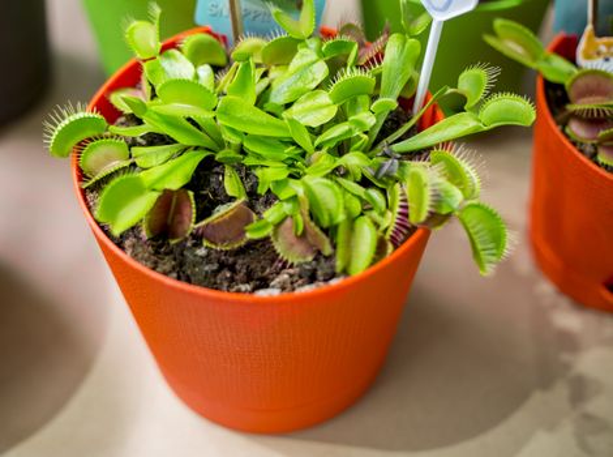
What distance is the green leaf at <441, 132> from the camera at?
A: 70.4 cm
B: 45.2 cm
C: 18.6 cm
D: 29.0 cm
D

